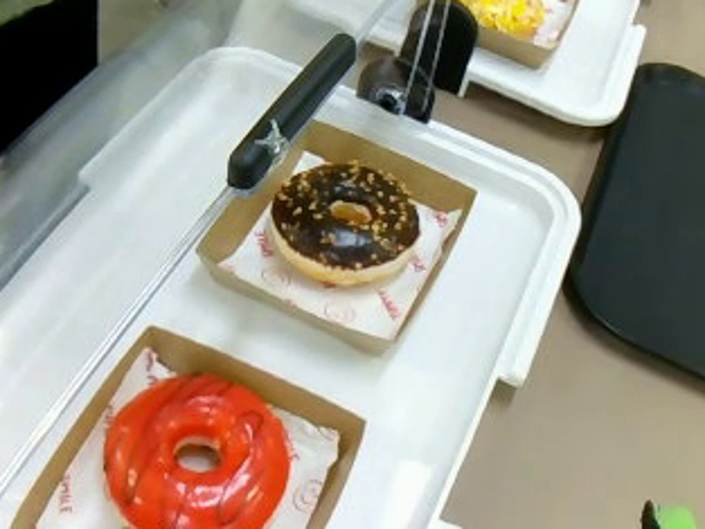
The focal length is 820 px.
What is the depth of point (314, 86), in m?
0.313
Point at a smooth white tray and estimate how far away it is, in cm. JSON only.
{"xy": [582, 88], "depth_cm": 67.0}
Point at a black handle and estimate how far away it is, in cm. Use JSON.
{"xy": [296, 106], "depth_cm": 30.3}
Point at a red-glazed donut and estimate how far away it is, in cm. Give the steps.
Location: (221, 505)
Opposite edges: (108, 427), (281, 492)
Span in the image = sqrt((281 - 108)**2 + (492 - 427)**2) = 185 px
Real span ~ 9.5 cm
Distance from the camera = focal length * real span / span in the image = 820 * 9.5 / 185 = 42.1 cm
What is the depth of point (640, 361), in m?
0.517
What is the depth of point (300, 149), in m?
0.556
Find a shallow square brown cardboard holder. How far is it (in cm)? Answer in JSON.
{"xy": [185, 359], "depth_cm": 44.1}
